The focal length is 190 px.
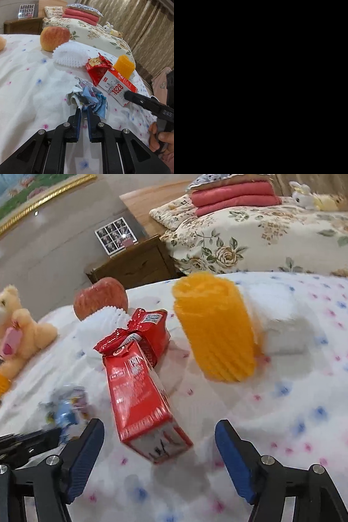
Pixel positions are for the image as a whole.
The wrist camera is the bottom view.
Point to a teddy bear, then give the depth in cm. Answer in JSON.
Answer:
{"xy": [12, 328], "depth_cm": 32.8}

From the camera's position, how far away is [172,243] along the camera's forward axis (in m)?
1.172

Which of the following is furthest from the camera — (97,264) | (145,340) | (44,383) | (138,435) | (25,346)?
(97,264)

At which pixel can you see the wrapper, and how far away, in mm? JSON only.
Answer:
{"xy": [69, 409], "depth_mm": 147}

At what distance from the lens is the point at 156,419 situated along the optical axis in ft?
0.315

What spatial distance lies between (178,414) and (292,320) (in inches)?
4.61

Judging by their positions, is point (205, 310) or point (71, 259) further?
point (71, 259)

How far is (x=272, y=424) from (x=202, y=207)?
1.367m

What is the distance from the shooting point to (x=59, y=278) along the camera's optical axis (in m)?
1.258

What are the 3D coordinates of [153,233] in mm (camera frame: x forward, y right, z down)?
(1296, -141, -886)

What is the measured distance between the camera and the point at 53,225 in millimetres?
1054

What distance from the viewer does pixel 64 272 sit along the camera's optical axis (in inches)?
49.80

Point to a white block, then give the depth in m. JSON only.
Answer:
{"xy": [279, 325], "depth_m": 0.131}

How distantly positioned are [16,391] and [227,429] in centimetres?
41.8

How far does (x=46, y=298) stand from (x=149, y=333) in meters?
1.521

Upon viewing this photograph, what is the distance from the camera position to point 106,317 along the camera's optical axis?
221 millimetres

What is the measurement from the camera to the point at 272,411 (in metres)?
0.115

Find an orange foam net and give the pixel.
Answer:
(217, 331)

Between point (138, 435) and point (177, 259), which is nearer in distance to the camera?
point (138, 435)

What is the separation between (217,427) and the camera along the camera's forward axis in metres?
0.108

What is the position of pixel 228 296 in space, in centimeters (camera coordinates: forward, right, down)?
(11.7, 3.5, -3.3)
